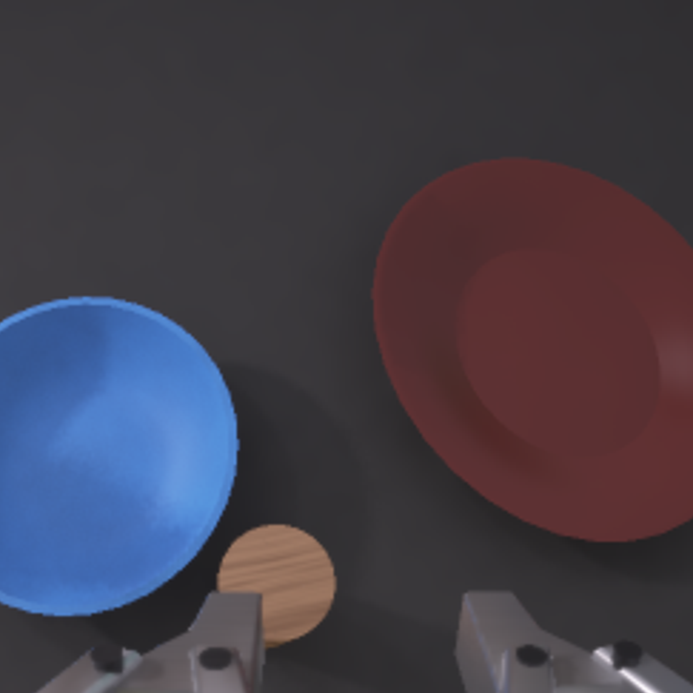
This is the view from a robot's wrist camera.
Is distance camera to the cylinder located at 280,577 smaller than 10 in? Yes.
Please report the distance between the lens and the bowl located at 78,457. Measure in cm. 24.2
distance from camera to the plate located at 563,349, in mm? 296
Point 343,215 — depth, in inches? 12.3
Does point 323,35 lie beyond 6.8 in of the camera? Yes.
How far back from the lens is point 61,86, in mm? 327
